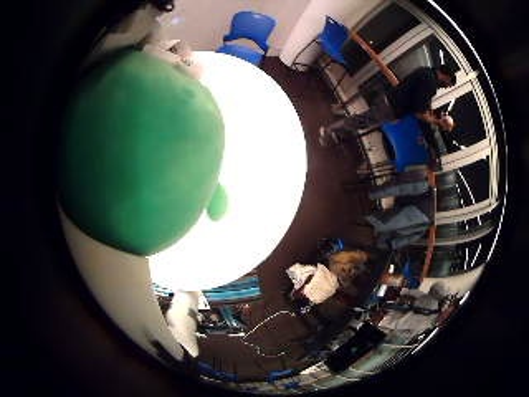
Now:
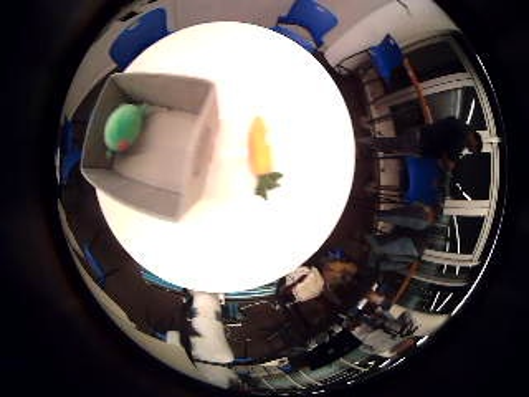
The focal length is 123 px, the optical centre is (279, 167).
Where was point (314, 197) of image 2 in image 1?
[260, 180]
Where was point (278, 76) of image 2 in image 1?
[209, 87]
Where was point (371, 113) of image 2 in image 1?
[340, 98]
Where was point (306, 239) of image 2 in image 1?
[264, 224]
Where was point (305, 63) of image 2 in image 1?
[234, 68]
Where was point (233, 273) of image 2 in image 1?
[198, 268]
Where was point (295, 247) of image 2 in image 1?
[253, 235]
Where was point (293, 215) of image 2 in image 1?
[240, 201]
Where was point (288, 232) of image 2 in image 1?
[240, 219]
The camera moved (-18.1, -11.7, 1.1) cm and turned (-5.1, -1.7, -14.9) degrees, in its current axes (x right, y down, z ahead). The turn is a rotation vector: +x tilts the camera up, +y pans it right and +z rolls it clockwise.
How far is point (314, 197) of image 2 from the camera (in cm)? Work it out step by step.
Same point in image 1: (260, 180)
Lens distortion: small
Without the rotation = (260, 180) rotated by (5.1, 1.7, 14.9) degrees = (262, 164)
Parallax in x = 262 - 314 = -52 px
Pixels from centre = 262 - 279 = -17 px
Depth = (focal length * move right - pixels from centre * move ahead) / parallax = (123 * (-18.1) - (-17) * 1.1) / (-52) = (-2226.3 - (-18.7)) / (-52) = -2207.6 / (-52) = 42.5 cm
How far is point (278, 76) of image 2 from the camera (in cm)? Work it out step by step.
Same point in image 1: (209, 87)
Lens distortion: too large to triangulate
Depth by eye: about 38.2 cm
